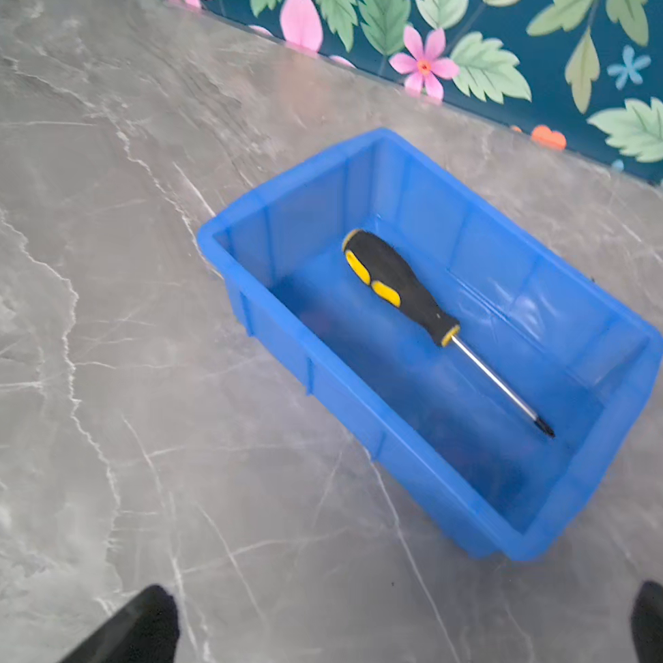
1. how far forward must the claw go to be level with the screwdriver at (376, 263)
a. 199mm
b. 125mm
a. 199mm
